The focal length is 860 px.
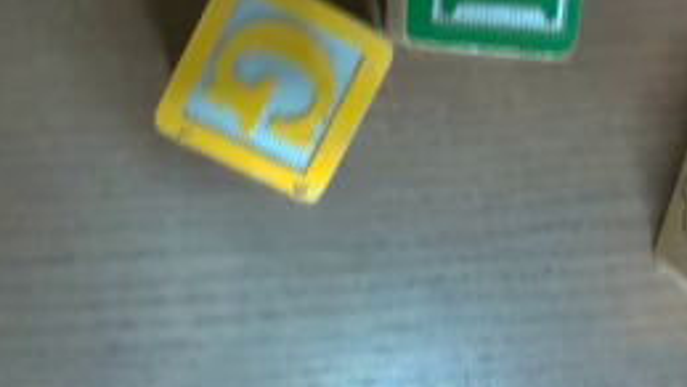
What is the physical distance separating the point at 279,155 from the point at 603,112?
72mm

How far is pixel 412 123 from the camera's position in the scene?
17.2 centimetres

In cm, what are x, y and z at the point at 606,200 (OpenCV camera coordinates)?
(5.5, 0.1, 17.7)

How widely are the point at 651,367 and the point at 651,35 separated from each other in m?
0.07

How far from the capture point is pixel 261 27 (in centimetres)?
13.7

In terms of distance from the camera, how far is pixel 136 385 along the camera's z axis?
7.08 inches

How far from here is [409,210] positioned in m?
0.17

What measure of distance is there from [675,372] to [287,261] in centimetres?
8.7

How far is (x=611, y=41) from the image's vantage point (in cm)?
17.1

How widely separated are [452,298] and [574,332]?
28mm

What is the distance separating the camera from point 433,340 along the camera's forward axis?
18.1 centimetres

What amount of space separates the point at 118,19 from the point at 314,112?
5.0 centimetres

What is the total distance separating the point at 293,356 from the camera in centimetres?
18.0

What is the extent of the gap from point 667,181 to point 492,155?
0.124 feet

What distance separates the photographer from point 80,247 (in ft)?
0.57

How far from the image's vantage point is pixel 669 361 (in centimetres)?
18.5

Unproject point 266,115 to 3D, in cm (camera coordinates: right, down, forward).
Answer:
(-1.2, -1.3, 14.0)

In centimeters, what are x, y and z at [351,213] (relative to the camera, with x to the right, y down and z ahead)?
(0.2, 0.4, 17.5)
